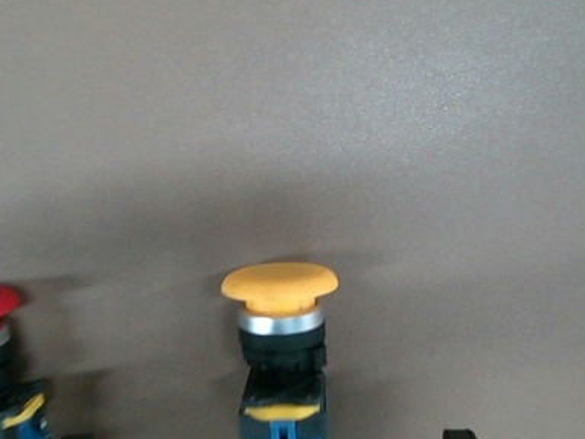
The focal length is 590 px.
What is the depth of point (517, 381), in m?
0.228
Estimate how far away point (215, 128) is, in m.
0.216
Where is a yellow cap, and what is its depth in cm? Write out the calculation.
Position in the image: (271, 290)
Opposite edges: (221, 289), (334, 289)
Size in pixels = 334 - 221 = 113 px
True size ≈ 3.8 cm
Distance from the camera = focal length * true size / size in pixels = 590 * 3.8 / 113 = 19.8 cm
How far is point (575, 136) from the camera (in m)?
0.217
